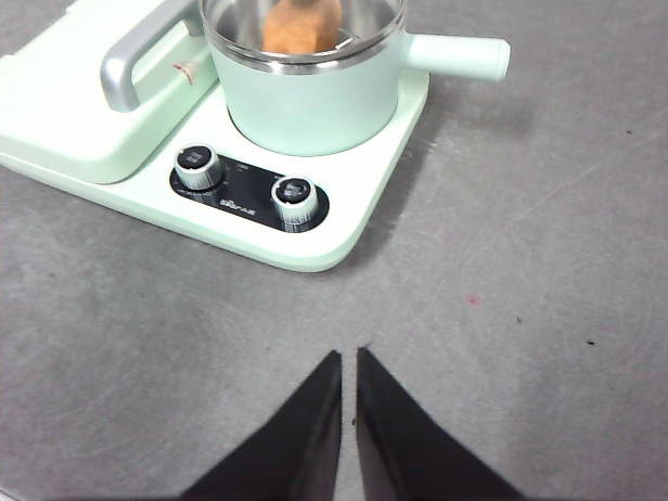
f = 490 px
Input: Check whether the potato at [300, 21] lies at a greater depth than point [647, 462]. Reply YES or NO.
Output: YES
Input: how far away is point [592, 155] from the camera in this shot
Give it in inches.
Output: 18.4 inches
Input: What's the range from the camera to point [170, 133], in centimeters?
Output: 42.6 centimeters
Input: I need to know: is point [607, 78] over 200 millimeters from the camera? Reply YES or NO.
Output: YES
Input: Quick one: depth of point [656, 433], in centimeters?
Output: 32.5 centimeters
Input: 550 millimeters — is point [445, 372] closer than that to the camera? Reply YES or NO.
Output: YES
